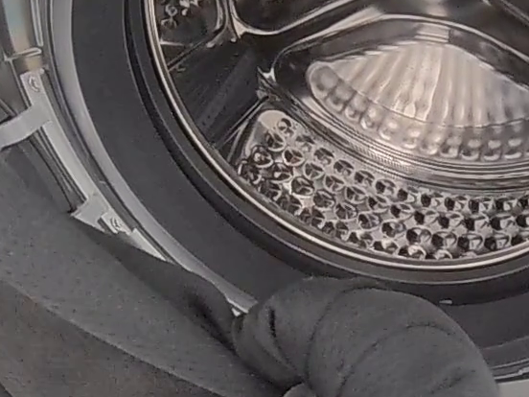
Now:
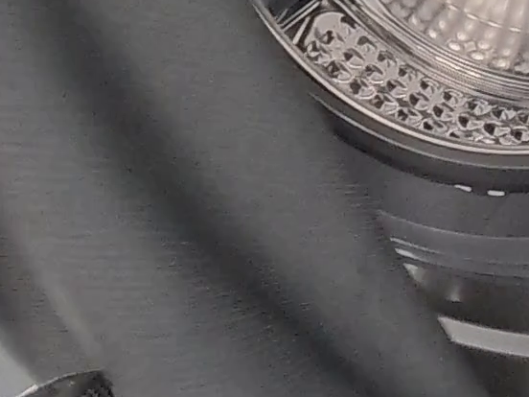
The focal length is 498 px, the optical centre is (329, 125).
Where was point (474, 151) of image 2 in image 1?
[396, 266]
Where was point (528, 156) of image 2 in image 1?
[441, 271]
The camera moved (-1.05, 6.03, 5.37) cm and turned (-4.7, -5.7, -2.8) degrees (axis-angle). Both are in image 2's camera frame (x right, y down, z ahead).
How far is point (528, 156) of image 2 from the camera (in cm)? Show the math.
Same point in image 1: (441, 271)
Lens distortion: too large to triangulate
Estimated depth ≈ 27.7 cm
